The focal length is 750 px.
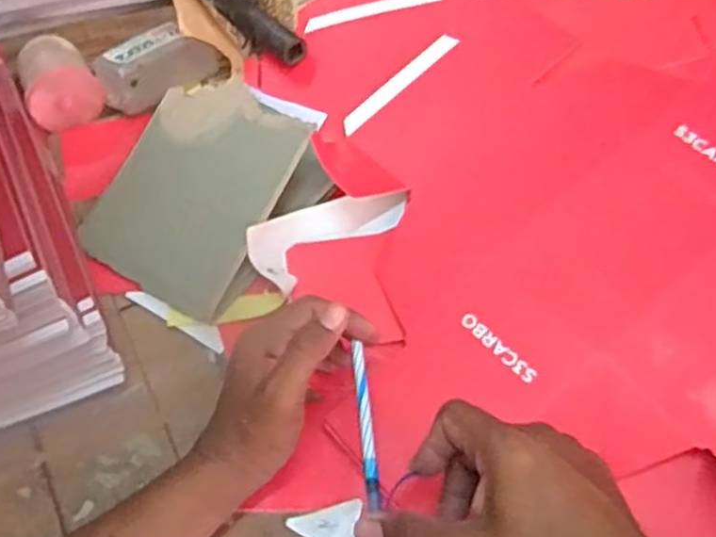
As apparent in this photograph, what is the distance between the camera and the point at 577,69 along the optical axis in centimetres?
62.0

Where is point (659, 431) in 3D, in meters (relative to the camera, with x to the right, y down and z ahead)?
(0.192, 0.104, 0.489)

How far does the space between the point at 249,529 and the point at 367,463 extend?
3.96 inches

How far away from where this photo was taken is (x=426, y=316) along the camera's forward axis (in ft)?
1.788

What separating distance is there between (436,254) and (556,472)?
0.234m

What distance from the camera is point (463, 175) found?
1.953 feet

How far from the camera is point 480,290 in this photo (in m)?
0.548

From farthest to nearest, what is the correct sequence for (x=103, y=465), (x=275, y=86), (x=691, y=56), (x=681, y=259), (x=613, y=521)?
1. (x=275, y=86)
2. (x=691, y=56)
3. (x=681, y=259)
4. (x=103, y=465)
5. (x=613, y=521)

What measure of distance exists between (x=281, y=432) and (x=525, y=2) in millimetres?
441

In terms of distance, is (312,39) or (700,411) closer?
(700,411)

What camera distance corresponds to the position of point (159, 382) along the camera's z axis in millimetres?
521

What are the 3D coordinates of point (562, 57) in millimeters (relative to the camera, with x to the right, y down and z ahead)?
(169, -174, 626)

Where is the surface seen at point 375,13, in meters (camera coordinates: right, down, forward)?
(0.016, -0.234, 0.684)

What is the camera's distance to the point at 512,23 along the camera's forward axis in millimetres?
649

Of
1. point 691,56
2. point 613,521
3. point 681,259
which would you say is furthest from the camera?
point 691,56

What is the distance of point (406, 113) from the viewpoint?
628 millimetres

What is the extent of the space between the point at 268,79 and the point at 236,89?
91mm

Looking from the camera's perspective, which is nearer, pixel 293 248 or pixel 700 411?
pixel 700 411

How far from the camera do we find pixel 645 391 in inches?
19.51

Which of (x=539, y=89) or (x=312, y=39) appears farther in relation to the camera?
(x=312, y=39)

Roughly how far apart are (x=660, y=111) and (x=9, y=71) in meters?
0.552

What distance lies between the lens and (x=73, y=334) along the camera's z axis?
1.488ft

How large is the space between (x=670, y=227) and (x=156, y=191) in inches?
15.13
